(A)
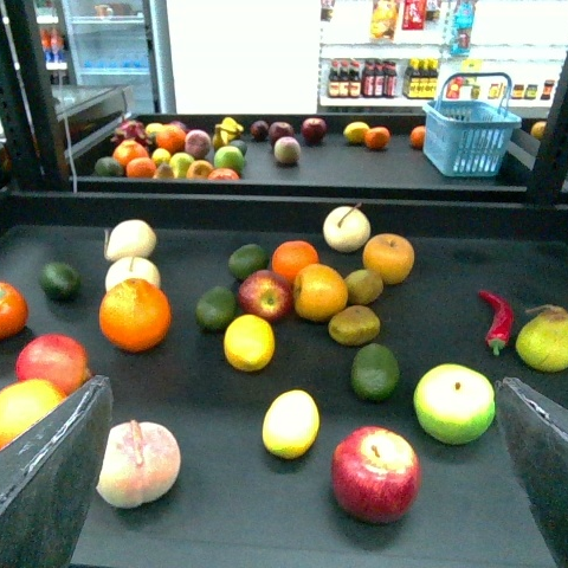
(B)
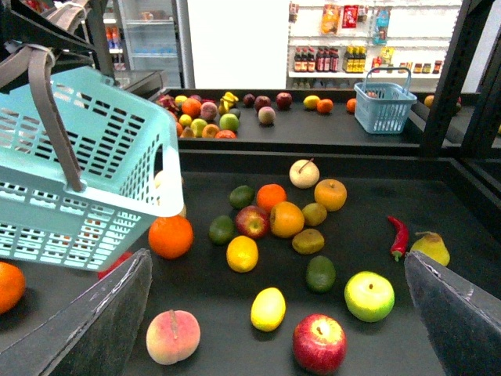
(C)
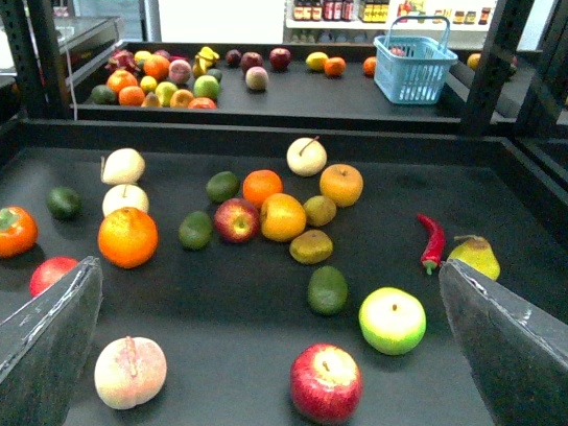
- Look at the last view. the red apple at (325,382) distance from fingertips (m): 0.416
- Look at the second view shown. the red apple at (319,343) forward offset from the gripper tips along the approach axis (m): 0.207
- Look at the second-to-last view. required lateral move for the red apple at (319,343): right
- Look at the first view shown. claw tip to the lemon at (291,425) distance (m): 0.424
